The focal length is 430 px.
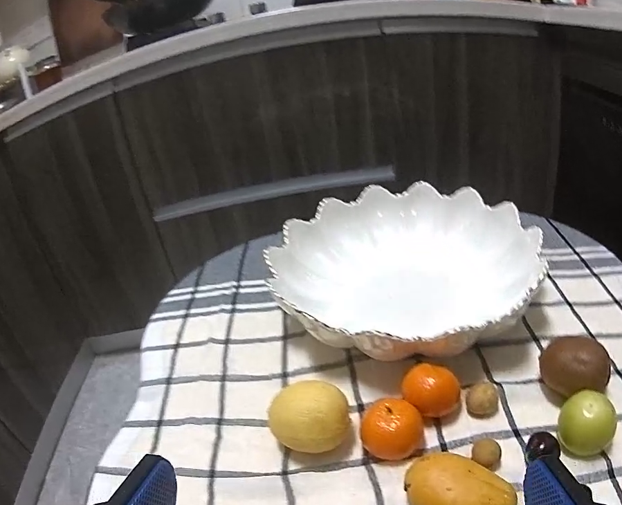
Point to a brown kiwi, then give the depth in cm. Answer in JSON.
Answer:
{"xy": [575, 364], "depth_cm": 27.1}

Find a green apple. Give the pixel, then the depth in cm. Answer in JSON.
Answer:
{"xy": [585, 423], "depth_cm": 23.1}

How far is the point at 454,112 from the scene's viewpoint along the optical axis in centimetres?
88.5

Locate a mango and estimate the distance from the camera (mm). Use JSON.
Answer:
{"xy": [461, 492], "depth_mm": 214}

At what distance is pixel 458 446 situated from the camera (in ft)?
0.91

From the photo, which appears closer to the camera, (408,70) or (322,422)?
(322,422)

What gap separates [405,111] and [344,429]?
0.77 m

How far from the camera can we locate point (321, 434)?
0.27m

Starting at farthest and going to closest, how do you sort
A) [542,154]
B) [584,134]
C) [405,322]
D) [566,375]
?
[542,154] > [584,134] > [405,322] > [566,375]

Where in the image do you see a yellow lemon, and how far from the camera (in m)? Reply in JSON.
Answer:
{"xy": [311, 418], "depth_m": 0.276}

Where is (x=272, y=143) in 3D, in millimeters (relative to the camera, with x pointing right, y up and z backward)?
(-86, 245, -930)

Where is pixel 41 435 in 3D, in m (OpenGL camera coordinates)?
(-0.719, -0.429, -0.874)

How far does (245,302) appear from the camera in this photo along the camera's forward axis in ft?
1.62

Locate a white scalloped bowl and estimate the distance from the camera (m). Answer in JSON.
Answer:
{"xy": [404, 269], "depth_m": 0.482}

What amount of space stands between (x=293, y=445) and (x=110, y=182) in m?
0.88

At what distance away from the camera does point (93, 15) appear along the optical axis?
3.907 ft

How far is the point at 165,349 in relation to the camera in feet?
1.45

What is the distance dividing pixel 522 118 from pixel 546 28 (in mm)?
236

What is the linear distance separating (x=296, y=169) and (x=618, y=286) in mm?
713

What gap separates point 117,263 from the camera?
3.500ft

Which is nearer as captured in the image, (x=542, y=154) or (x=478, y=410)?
(x=478, y=410)

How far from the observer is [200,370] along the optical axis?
0.40 metres
